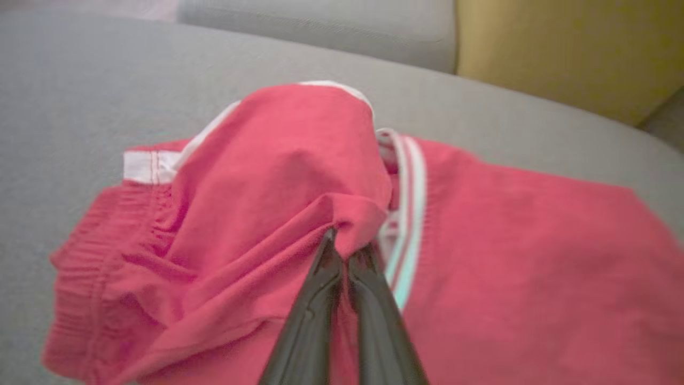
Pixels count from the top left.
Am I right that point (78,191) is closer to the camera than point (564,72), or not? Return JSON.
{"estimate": true}

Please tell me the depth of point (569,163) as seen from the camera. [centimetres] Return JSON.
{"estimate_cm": 24.1}

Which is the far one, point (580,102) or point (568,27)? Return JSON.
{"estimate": "point (580,102)"}

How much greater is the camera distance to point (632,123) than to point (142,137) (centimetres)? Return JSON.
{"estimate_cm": 19.1}

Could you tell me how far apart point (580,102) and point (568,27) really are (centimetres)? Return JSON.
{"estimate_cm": 12.5}

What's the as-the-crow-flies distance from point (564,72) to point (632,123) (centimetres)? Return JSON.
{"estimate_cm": 16.6}

